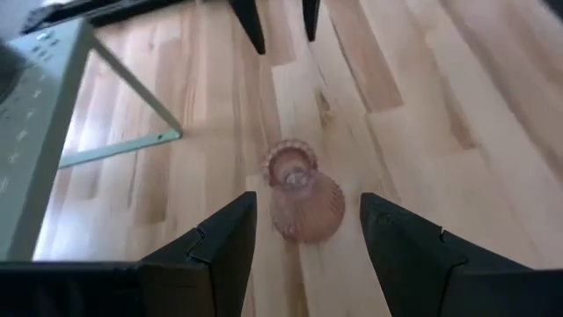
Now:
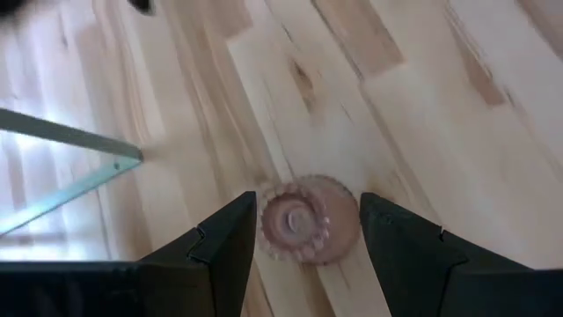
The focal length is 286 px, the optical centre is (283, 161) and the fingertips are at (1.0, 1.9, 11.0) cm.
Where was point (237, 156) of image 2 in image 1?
[257, 151]
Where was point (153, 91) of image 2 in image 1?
[206, 90]
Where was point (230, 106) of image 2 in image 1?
[262, 112]
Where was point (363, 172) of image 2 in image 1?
[355, 177]
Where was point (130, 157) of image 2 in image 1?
[174, 129]
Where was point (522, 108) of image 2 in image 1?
[488, 155]
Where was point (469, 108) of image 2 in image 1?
[447, 147]
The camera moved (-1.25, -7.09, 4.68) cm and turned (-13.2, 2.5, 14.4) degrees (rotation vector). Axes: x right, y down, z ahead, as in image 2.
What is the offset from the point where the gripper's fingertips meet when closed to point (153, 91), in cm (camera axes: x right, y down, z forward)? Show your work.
Same point in image 1: (206, 90)
Lens distortion: small
With the camera's turn undone = (206, 90) rotated by (13.2, -2.5, -14.4) degrees = (160, 40)
Parallax in y = 40 − 91 = -51 px
Pixels from centre = 40 − 161 = -121 px
Depth = (focal length × move down − pixels from centre × move ahead) / parallax = (286 × (-7.09) − (-121) × 4.68) / (-51) = (-2027.74 − (-566.28)) / (-51) = -1461.46 / (-51) = 28.7 cm
Right of the camera = (x − centre x) × depth / focal length = (153 − 283) × 28.7 / 286 = -13.0 cm
Down from the camera = (y − centre y) × depth / focal length = (91 − 161) × 28.7 / 286 = -7.0 cm
From the fingertips = (right, down, depth) − fingertips = (-13.0, -7.0, 28.7) − (1.0, 1.9, 11.0) = (-14.0, -8.9, 17.7) cm
Would closing now pinch that exact spot? no
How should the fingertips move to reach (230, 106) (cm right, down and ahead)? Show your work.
Same point in image 1: (262, 112)
Lens distortion: small
With the camera's turn undone = (262, 112) rotated by (13.2, -2.5, -14.4) degrees = (227, 49)
Parallax in y = 49 − 106 = -57 px
Pixels from centre = 49 − 161 = -112 px
Depth = (focal length × move down − pixels from centre × move ahead) / parallax = (286 × (-7.09) − (-112) × 4.68) / (-57) = (-2027.74 − (-524.16)) / (-57) = -1503.58 / (-57) = 26.4 cm
Right of the camera = (x − centre x) × depth / focal length = (230 − 283) × 26.4 / 286 = -4.9 cm
Down from the camera = (y − centre y) × depth / focal length = (106 − 161) × 26.4 / 286 = -5.1 cm
From the fingertips = (right, down, depth) − fingertips = (-4.9, -5.1, 26.4) − (1.0, 1.9, 11.0) = (-5.9, -7.0, 15.4) cm
Would closing now pinch that exact spot? no
